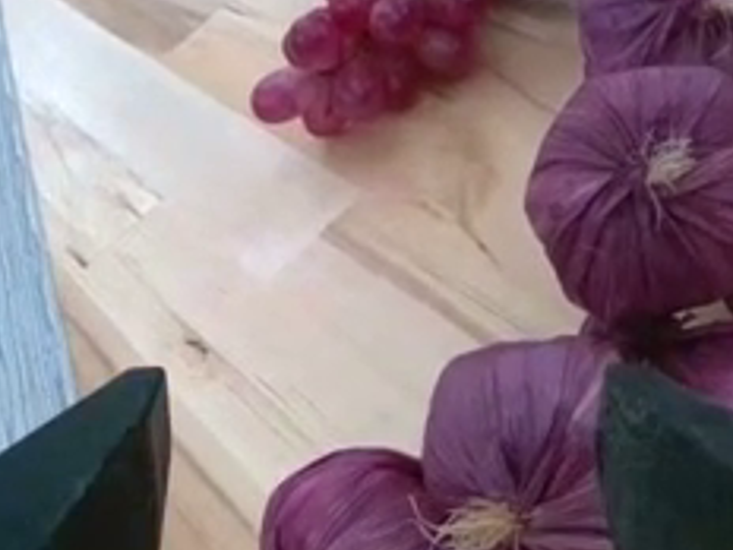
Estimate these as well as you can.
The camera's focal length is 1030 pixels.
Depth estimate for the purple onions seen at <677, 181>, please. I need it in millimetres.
197
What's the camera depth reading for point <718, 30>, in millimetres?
223
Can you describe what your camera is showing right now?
I see several purple onion-like bulbs and a bunch of reddish grapes on a light wooden surface, with dark gripper fingers at the lower corners and a strip of light blue along the left edge.
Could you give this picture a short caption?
Purple bulbs and grapes on wood
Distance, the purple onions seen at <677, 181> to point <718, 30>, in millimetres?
47
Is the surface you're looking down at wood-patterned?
Yes, it has a light wood grain.
